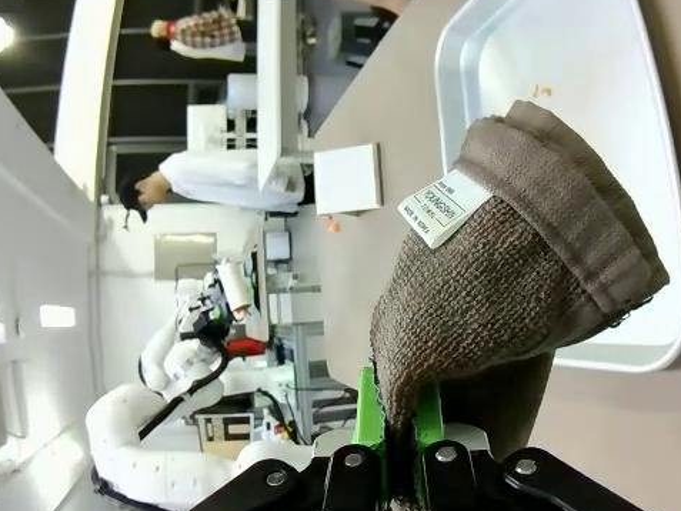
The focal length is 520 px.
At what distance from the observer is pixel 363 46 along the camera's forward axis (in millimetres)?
2863

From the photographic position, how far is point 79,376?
4594 millimetres

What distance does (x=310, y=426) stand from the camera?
7.681ft

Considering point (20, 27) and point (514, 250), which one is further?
point (20, 27)

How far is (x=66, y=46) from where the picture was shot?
5.096 metres

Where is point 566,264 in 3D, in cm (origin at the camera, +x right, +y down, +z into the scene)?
(5.3, 0.2, 11.5)

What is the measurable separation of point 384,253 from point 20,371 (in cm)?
337.3

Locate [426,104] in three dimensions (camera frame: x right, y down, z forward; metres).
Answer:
(0.110, -0.196, 0.653)

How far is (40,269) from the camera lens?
3.818 metres

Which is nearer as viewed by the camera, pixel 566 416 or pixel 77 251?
pixel 566 416

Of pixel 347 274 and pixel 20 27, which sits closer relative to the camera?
pixel 347 274

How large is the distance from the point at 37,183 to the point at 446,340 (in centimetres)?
449.6

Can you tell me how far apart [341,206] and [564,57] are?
0.532 meters

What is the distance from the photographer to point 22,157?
3404 mm

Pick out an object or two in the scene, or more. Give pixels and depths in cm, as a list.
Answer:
- brown cloth [523,249]: 11.8 cm

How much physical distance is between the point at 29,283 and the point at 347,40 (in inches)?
114.80

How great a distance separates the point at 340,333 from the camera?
1.130 m

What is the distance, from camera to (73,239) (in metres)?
4.890
